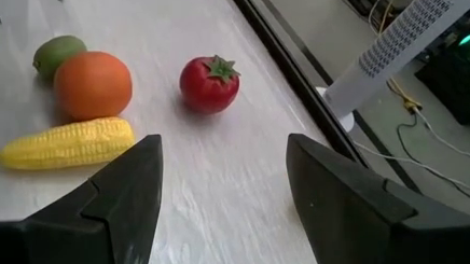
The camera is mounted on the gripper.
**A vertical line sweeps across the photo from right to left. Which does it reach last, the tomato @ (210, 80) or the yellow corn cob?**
the yellow corn cob

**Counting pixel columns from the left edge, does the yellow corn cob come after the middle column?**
no

